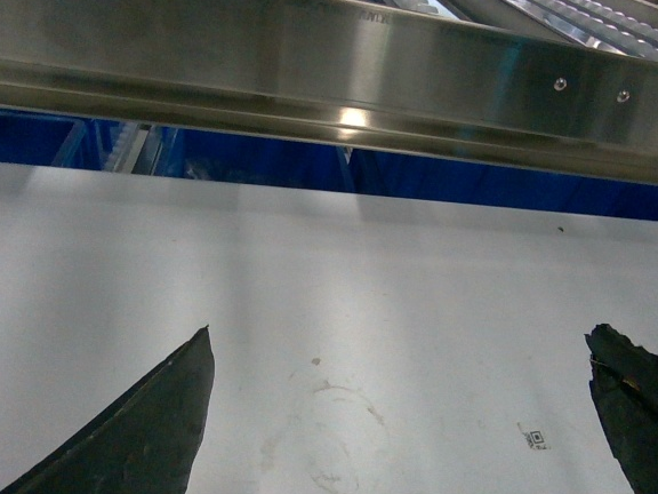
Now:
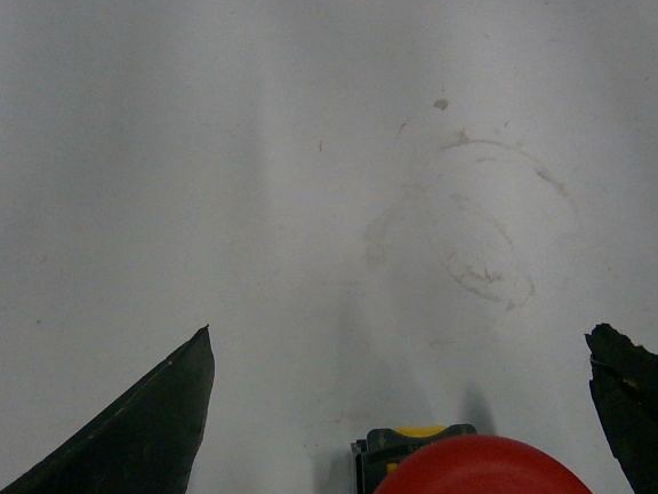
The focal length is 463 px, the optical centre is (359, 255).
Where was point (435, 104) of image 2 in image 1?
[312, 361]
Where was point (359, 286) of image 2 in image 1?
[254, 484]
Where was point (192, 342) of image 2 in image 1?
on the gripper
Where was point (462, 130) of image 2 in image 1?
[326, 379]
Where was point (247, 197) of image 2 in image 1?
hidden
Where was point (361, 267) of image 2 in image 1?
[257, 470]
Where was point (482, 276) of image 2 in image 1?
[329, 477]
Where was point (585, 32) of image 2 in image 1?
[404, 317]
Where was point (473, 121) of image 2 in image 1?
[333, 373]
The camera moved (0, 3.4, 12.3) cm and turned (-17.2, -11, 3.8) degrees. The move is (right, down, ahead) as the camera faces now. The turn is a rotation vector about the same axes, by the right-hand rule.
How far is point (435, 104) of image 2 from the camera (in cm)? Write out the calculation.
In image 1: (312, 361)
Lens distortion: small
With the camera's turn undone = (312, 361) rotated by (17.2, 11, -3.8) degrees = (404, 220)
Parallax in y = 220 - 104 = 116 px
Pixels from centre = 220 - 255 = -35 px
Depth = (focal length · move down - pixels from centre · move ahead) / parallax = (463 · 3.4 - (-35) · 12.3) / 116 = (1574.2 - (-430.5)) / 116 = 2004.7 / 116 = 17.3 cm
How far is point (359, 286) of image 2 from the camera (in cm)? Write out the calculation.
In image 1: (254, 484)
Lens distortion: small
With the camera's turn undone = (254, 484) rotated by (17.2, 11, -3.8) degrees = (360, 329)
Parallax in y = 329 - 286 = 43 px
Pixels from centre = 329 - 255 = 74 px
Depth = (focal length · move down - pixels from centre · move ahead) / parallax = (463 · 3.4 - 74 · 12.3) / 43 = (1574.2 - 910.2) / 43 = 664 / 43 = 15.4 cm
